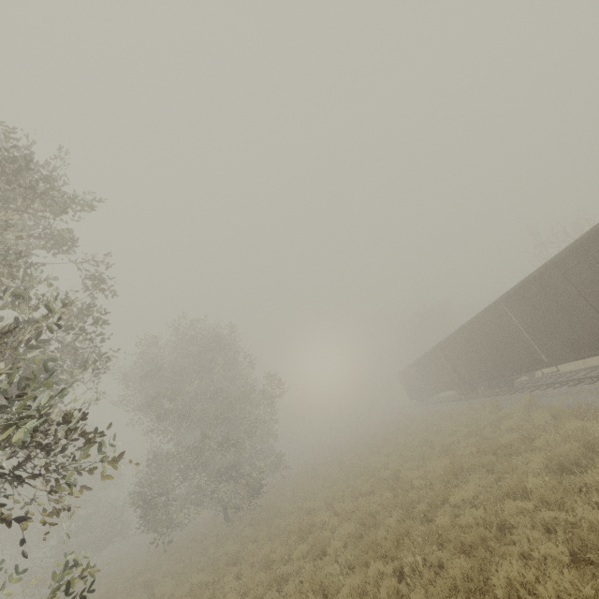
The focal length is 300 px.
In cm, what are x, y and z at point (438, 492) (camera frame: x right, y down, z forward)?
(440, 612, 948)

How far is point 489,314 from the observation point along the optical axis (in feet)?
52.8

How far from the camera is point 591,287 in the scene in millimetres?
10234

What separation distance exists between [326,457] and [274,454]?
695cm

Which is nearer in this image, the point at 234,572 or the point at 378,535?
the point at 378,535

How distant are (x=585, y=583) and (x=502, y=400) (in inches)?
659

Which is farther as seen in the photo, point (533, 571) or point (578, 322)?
point (578, 322)

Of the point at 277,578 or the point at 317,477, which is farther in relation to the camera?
the point at 317,477

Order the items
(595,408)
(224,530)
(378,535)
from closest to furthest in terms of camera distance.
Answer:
1. (378,535)
2. (595,408)
3. (224,530)

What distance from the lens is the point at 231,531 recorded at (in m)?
18.6

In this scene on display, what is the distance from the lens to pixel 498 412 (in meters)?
16.0

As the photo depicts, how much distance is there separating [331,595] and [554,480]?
5705 mm

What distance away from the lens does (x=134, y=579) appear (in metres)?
18.3

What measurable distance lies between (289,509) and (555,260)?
18.2 m

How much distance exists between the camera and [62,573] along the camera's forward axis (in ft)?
18.3

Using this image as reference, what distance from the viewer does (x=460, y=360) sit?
21531 mm

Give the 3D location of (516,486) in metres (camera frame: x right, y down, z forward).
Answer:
(5.40, 4.66, 7.47)

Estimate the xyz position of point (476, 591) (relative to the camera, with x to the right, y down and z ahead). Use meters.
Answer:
(2.91, 4.80, 4.91)

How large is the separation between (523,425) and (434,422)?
10.7 metres

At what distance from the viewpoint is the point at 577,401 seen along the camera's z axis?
11500mm

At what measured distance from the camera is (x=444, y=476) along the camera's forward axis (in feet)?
34.0

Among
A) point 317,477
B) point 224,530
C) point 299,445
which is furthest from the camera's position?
point 299,445
